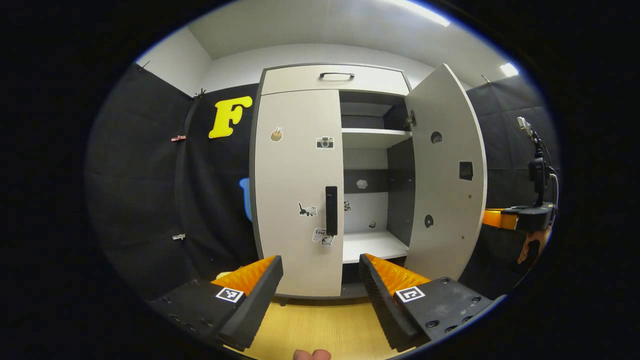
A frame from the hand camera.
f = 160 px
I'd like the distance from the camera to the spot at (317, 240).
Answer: 0.435 m
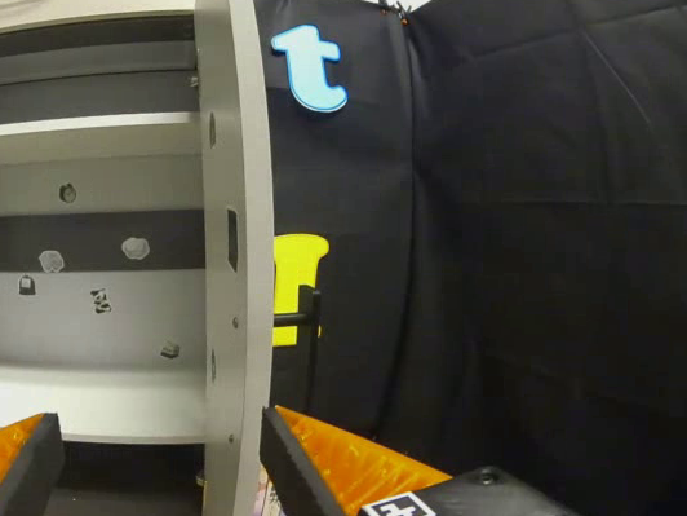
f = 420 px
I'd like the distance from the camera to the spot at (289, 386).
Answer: 0.976 m
